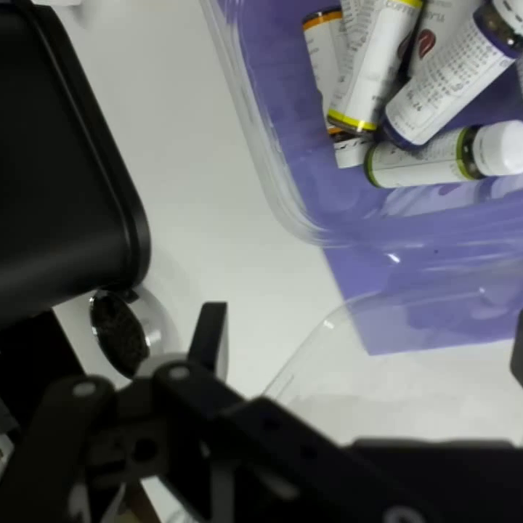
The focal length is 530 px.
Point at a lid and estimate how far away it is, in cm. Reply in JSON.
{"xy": [501, 140], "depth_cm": 22.3}
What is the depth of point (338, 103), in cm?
25.3
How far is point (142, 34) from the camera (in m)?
0.39
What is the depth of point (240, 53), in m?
0.34
